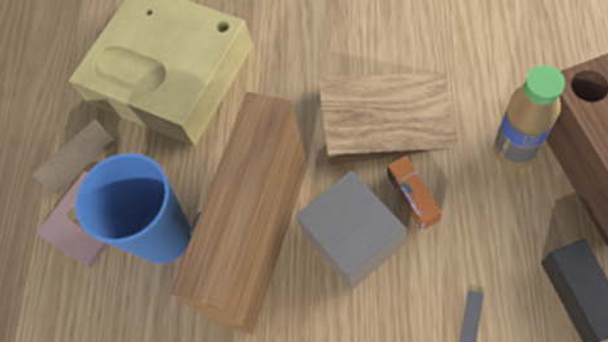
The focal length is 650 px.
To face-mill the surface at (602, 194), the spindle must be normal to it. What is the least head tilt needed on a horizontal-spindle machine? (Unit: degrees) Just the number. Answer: 0
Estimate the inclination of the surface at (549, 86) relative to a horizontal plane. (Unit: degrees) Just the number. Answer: 0
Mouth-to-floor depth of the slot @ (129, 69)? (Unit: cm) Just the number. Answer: 0.6
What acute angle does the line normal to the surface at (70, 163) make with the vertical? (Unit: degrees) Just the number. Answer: 90
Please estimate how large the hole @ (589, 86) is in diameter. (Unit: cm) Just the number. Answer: 3.3
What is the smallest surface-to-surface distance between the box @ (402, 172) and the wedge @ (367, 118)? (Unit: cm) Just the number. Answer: 1.2
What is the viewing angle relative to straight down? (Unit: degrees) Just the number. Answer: 23
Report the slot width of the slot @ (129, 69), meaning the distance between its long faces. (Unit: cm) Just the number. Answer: 4.1
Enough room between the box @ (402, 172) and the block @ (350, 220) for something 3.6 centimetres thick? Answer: Nope
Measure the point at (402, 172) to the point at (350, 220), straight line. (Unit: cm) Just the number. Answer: 7.7
